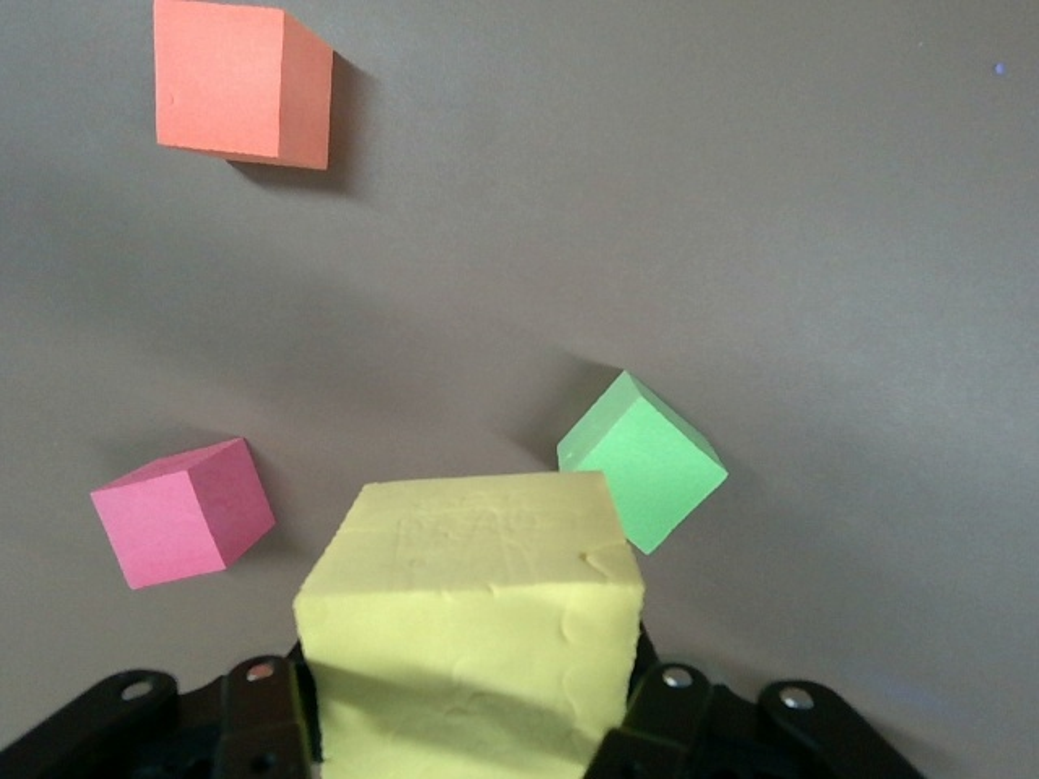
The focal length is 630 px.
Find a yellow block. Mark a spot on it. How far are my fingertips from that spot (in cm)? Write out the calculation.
Where the fingertips would meet: pixel (484, 634), depth ≈ 16.4 cm
Yellow block: pixel (466, 609), depth ≈ 11.2 cm
Ahead = object depth - fingertip depth = 11.2 - 16.4 = -5.2 cm
Right of the fingertips ≈ 0.0 cm
Down from the fingertips ≈ -2.4 cm
Total distance = sqrt(ahead^2 + right^2 + down^2) = sqrt((-5.2)^2 + 0.0^2 + (-2.4)^2) = 5.7 cm
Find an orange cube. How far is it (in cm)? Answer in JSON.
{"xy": [244, 73], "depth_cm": 28.0}
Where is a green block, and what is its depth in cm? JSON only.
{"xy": [661, 466], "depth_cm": 30.7}
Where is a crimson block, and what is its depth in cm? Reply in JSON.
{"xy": [182, 518], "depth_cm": 33.4}
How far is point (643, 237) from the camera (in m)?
0.34
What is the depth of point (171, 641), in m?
0.42
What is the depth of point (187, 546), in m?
0.34
